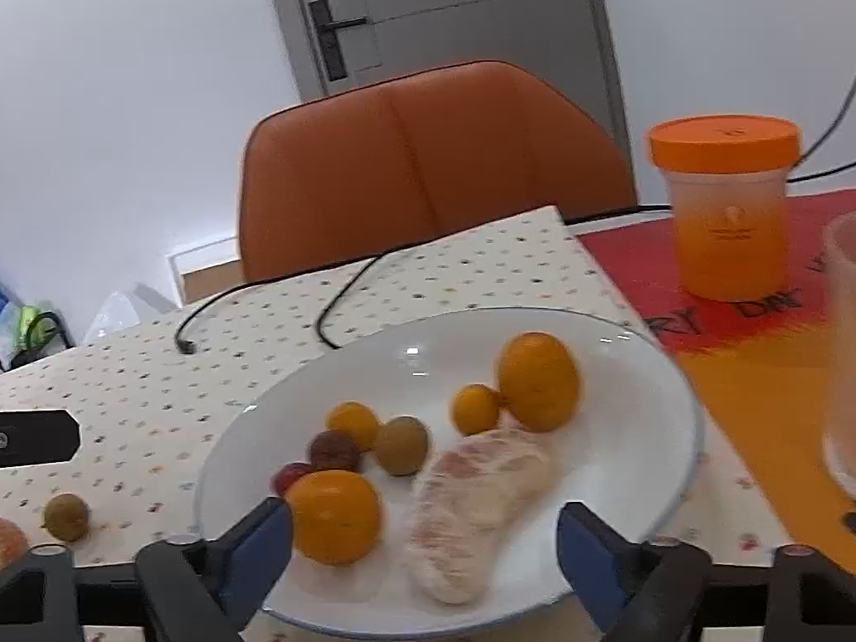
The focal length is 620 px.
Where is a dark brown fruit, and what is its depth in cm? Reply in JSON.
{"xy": [332, 449], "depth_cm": 27.8}
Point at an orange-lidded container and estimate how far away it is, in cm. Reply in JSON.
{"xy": [724, 165], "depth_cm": 31.4}
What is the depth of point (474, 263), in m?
0.508
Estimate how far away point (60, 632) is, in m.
0.061
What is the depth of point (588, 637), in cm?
18.8
